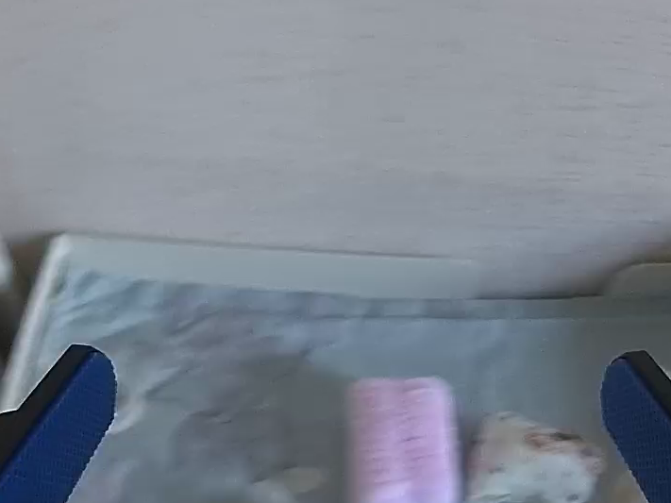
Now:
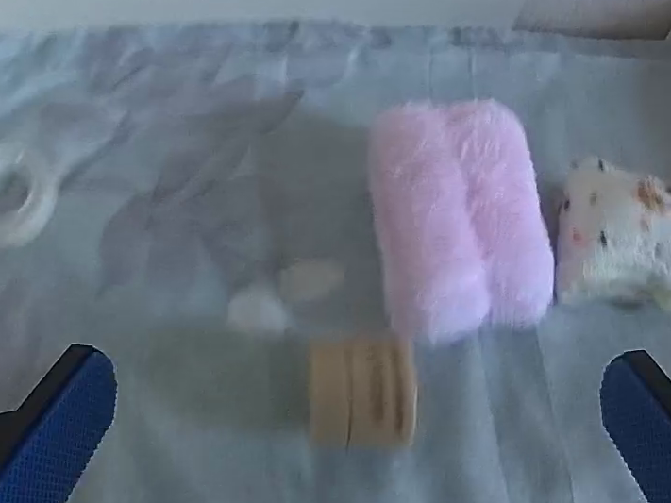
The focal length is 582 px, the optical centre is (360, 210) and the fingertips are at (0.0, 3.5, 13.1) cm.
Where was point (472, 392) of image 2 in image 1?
out of view
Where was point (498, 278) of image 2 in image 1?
[417, 493]
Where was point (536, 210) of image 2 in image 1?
[446, 453]
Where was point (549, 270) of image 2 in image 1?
[453, 489]
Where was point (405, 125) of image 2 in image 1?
[368, 393]
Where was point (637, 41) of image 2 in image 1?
[579, 298]
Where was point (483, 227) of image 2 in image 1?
[410, 461]
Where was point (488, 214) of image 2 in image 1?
[415, 453]
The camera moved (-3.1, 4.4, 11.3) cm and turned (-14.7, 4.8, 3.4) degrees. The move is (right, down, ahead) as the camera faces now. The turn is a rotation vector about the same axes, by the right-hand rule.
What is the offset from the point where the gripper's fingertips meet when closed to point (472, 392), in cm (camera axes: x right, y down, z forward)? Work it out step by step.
Same point in image 1: out of view, so can't triangulate
Depth ≈ 17.6 cm
Right of the camera ≈ 3.5 cm
Down from the camera ≈ 5.7 cm
Offset = (right, down, depth) - fingertips = (3.5, 5.7, 17.6) - (0.0, 3.5, 13.1) = (3.5, 2.2, 4.5) cm
Between the fingers? no
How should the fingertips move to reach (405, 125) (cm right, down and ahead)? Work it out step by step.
Same point in image 1: (368, 393)
Lens distortion: too large to triangulate
Depth ≈ 20.5 cm
Right of the camera = (x - centre x) * depth / focal length = (405 - 360) * 20.5 / 582 = 1.6 cm
Down from the camera = (y - centre y) * depth / focal length = (125 - 210) * 20.5 / 582 = -3.0 cm
Offset = (right, down, depth) - fingertips = (1.6, -3.0, 20.5) - (0.0, 3.5, 13.1) = (1.6, -6.5, 7.4) cm
Between the fingers? no
